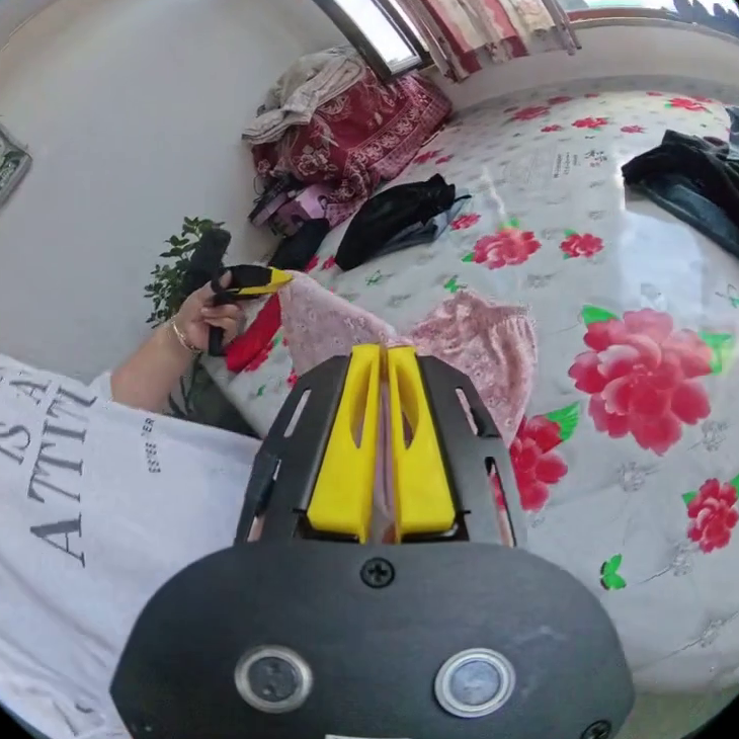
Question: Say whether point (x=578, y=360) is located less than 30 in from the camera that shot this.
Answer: yes

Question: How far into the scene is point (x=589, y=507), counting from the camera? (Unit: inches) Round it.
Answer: 8 in

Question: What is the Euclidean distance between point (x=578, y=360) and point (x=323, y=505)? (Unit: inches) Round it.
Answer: 14 in

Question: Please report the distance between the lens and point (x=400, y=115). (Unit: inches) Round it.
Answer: 41 in

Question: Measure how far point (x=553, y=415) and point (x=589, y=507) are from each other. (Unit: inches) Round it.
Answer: 4 in

